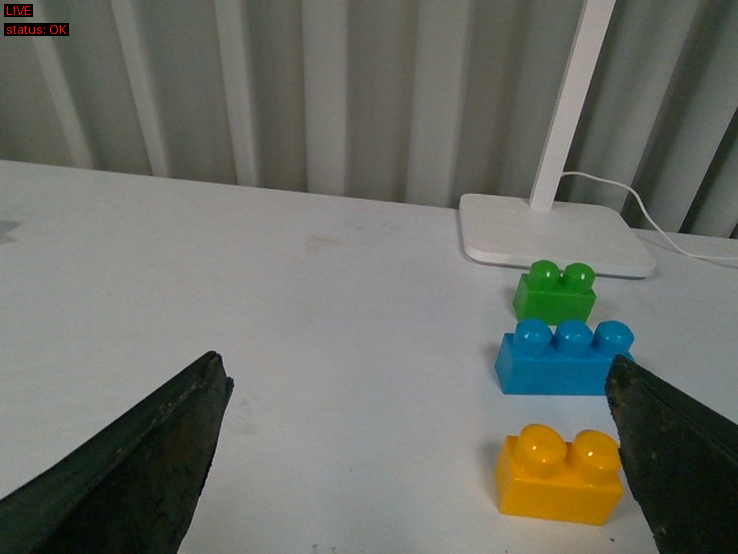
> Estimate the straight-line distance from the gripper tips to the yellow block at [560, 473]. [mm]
203 millimetres
